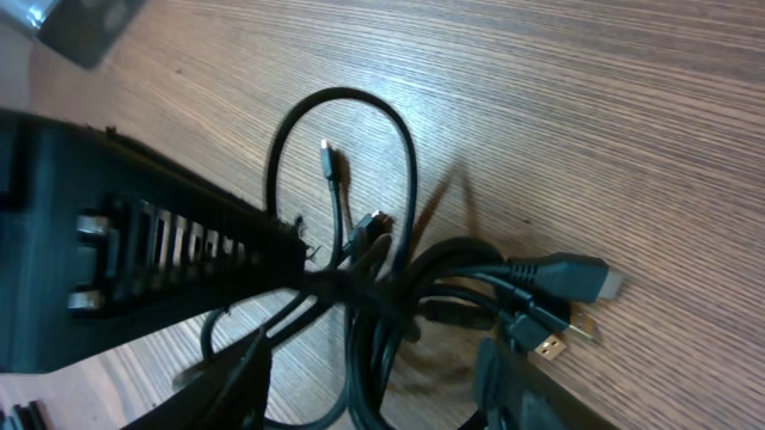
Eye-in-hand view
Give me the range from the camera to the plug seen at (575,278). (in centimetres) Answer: 17.1 cm
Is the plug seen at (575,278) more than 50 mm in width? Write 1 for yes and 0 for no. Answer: 0
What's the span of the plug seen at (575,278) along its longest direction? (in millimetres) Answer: 51 mm
